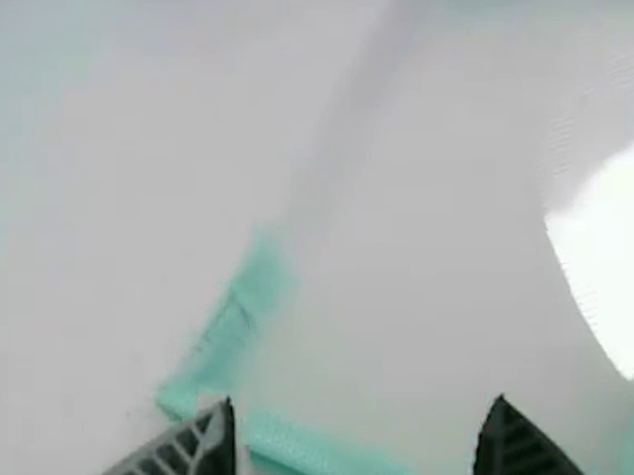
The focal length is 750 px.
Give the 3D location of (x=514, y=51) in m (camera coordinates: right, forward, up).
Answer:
(0.070, 0.278, 0.066)

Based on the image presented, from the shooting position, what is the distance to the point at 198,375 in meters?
0.238

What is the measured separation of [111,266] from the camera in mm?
284

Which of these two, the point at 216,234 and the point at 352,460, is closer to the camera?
the point at 352,460

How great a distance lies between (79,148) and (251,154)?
0.091m

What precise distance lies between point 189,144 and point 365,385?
13.9 centimetres

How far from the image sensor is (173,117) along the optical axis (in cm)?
32.5

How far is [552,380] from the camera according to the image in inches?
7.92

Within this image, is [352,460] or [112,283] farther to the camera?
[112,283]

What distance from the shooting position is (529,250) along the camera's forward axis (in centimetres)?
22.7

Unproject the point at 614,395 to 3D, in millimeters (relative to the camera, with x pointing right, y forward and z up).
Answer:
(75, 193, -40)

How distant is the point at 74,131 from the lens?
0.344m

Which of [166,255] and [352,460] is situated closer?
[352,460]

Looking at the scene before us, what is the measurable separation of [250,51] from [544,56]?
12.5 centimetres

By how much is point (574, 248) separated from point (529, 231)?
14 mm

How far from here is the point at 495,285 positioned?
224mm

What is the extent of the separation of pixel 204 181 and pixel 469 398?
5.50 inches

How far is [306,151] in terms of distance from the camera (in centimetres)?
28.4

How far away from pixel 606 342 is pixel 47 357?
0.186 m

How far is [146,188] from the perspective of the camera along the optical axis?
303 mm

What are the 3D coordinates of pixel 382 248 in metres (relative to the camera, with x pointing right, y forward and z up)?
(0.021, 0.246, -0.004)
